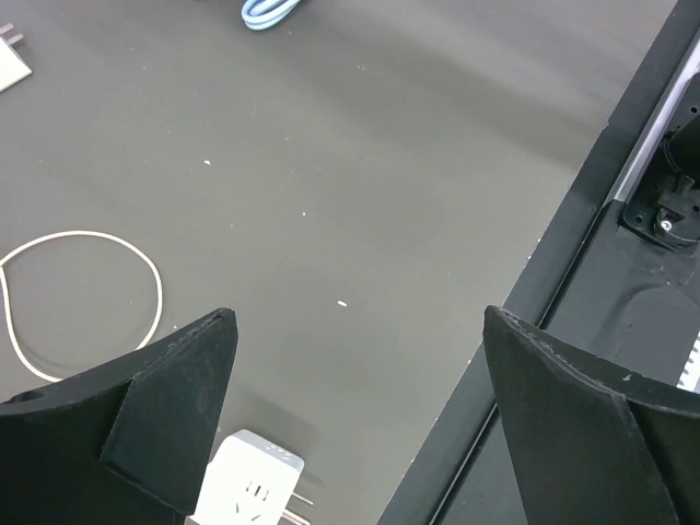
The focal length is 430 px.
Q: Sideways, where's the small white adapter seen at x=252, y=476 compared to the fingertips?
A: It comes to 0.070 m left.
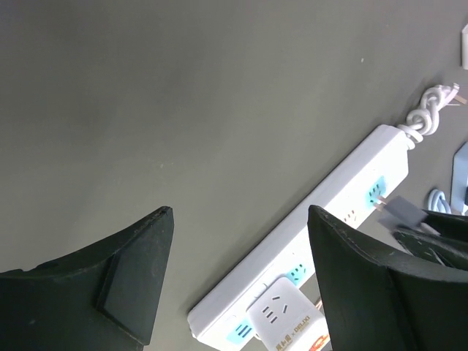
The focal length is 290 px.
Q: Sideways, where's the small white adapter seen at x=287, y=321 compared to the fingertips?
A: It comes to 0.042 m right.
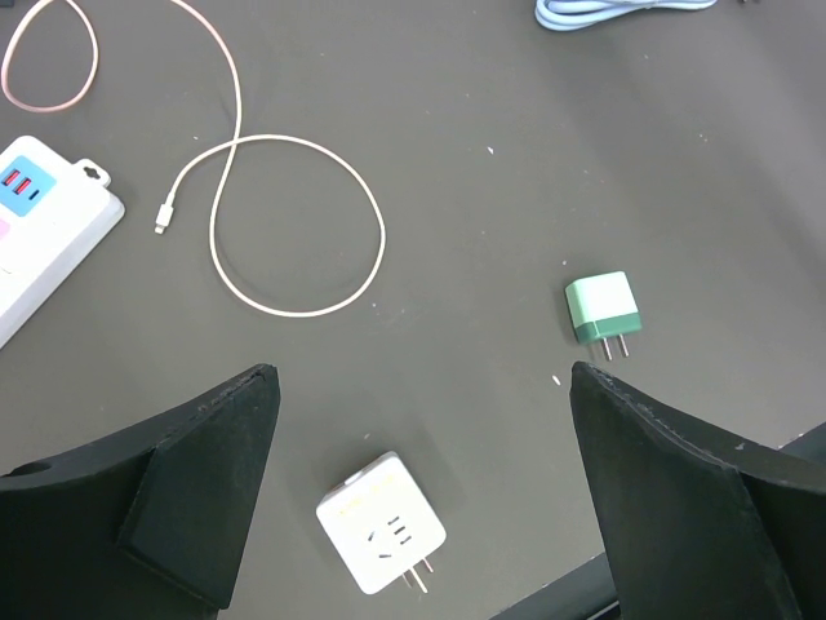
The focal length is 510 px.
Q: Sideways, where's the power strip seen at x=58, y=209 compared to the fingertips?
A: It comes to 0.246 m left.
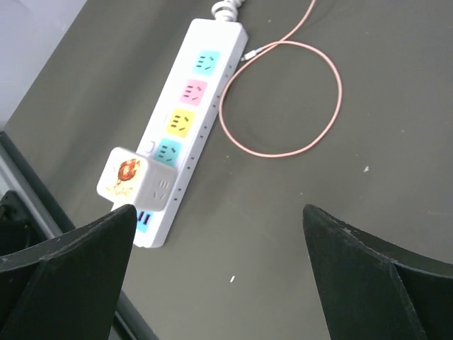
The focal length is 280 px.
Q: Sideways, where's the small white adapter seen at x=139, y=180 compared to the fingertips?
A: It comes to 0.084 m left.
